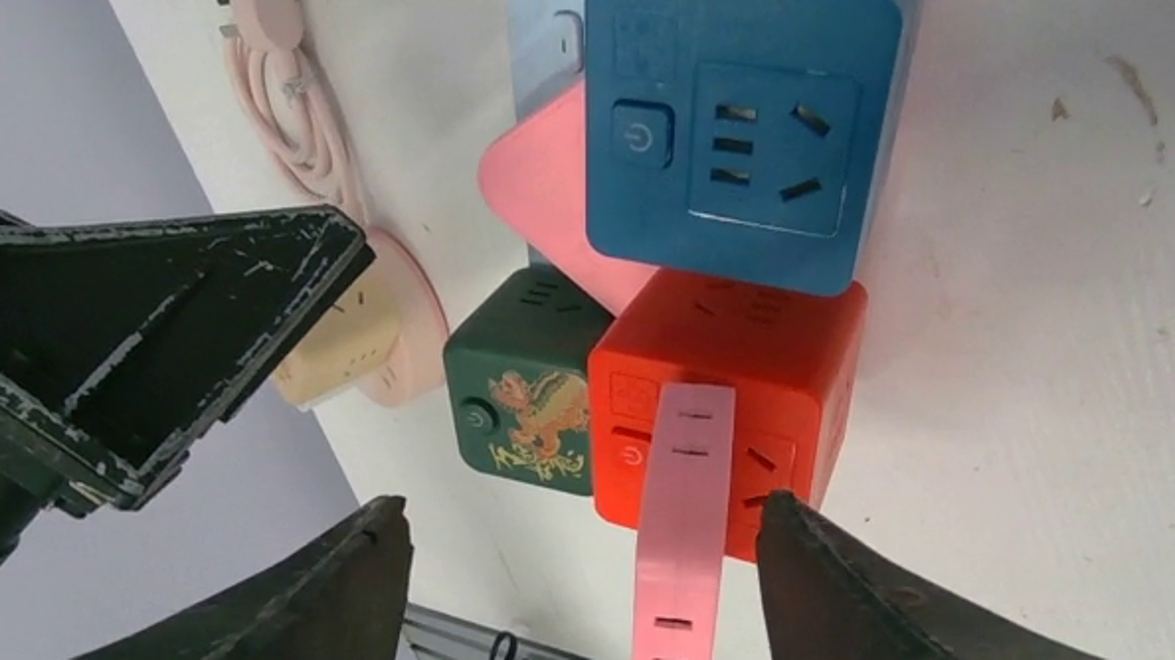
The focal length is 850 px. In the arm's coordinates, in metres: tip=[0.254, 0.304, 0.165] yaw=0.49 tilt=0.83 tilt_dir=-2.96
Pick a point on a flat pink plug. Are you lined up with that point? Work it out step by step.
Flat pink plug: at (677, 560)
Going straight down, the gripper lands at: (974, 232)
Offset right in the picture ≈ 0.013 m (as if seen from straight overhead; perspective puts the point's pixel left of the landing spot)
Offset up in the picture ≈ -0.017 m
Picture right, in the arm's axes = (cos(yaw), sin(yaw)) = (cos(0.49), sin(0.49)) = (0.882, 0.471)
Picture up, in the arm's axes = (-sin(yaw), cos(yaw)) = (-0.471, 0.882)
Move = offset right · picture right + offset up · picture up = 0.013 · (0.882, 0.471) + (-0.017) · (-0.471, 0.882) = (0.019, -0.009) m
Goal = tip + move = (0.254, 0.304) + (0.019, -0.009) = (0.273, 0.295) m
Length of the move = √(0.019² + (-0.009)²) = 0.021 m
Lined up (within 0.02 m)? 0.021 ≥ 0.02, so no
